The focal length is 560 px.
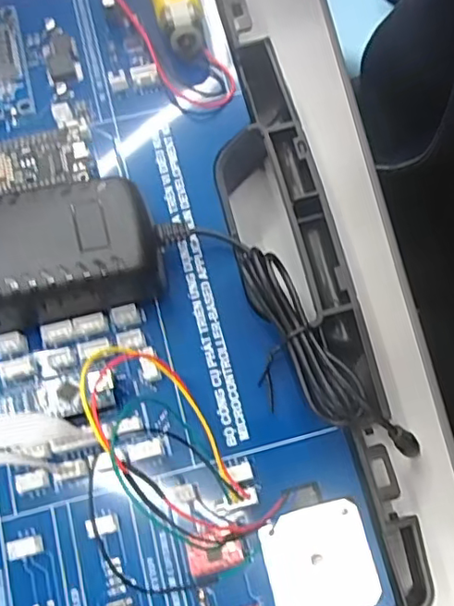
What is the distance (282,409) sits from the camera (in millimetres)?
239

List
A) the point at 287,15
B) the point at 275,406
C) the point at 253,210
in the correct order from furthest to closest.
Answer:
the point at 287,15 > the point at 253,210 > the point at 275,406

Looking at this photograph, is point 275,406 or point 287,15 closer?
point 275,406

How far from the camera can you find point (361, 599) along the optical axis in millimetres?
207

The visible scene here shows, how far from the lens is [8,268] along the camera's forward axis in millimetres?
230

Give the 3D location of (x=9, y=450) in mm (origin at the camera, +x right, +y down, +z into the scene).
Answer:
(-73, 53, 202)

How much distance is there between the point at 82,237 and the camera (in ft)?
0.775

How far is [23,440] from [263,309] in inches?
4.13

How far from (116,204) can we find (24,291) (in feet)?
0.166

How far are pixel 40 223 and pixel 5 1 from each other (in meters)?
0.153

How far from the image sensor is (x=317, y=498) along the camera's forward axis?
0.223m

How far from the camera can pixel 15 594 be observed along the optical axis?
221 mm

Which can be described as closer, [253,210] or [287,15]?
[253,210]

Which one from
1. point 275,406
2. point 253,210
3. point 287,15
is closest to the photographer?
point 275,406

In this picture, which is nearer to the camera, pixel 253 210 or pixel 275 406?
pixel 275 406

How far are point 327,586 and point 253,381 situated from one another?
0.292ft

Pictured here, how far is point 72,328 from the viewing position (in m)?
0.254

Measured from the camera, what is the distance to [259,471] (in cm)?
23.0

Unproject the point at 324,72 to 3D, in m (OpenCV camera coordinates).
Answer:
(0.059, -0.130, 0.336)

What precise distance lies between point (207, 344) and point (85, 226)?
0.069 metres

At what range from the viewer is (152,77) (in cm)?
29.6

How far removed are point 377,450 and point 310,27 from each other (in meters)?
0.262

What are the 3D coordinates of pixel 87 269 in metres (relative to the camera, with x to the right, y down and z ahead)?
(-0.052, -0.011, 0.233)
